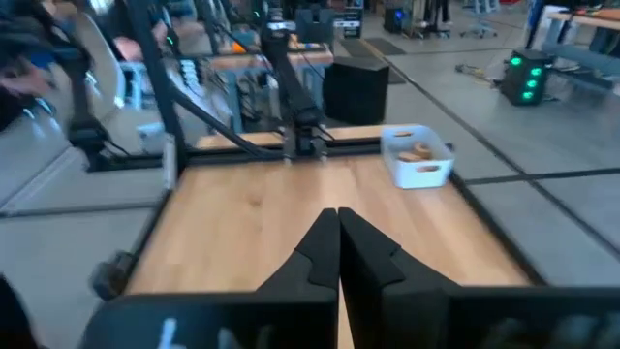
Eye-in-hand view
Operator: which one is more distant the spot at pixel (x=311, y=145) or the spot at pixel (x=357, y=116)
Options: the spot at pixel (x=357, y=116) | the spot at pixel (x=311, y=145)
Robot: the spot at pixel (x=357, y=116)
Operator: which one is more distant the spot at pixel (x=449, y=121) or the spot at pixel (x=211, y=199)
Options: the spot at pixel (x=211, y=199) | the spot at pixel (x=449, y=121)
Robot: the spot at pixel (x=449, y=121)
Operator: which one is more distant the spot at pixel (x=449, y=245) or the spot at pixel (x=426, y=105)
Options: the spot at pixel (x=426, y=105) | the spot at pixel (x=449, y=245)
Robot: the spot at pixel (x=426, y=105)
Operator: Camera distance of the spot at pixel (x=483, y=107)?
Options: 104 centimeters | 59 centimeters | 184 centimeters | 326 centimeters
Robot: 326 centimeters
